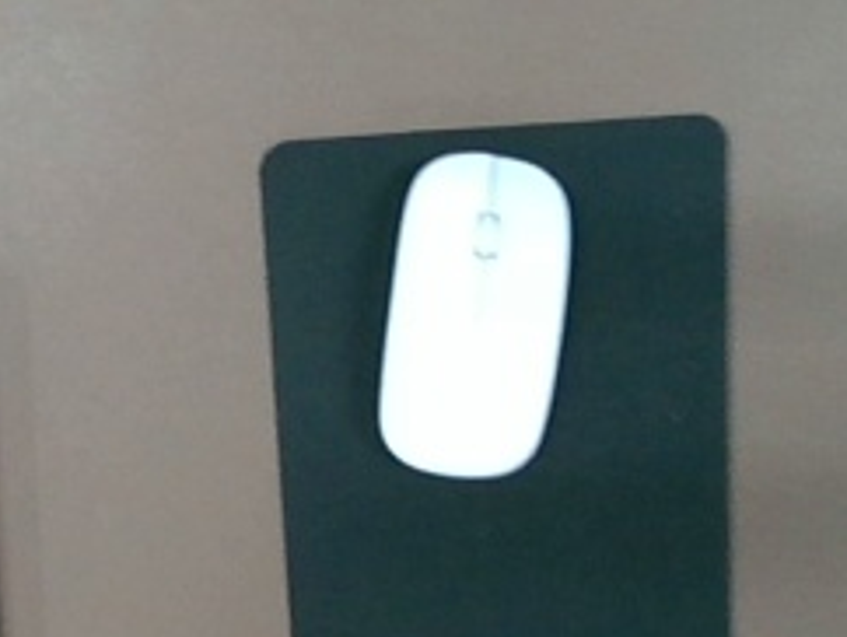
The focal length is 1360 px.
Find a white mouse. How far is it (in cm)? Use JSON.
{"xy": [481, 264], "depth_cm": 45.7}
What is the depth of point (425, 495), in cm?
49.9
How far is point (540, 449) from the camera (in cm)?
49.5
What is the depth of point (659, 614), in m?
0.505
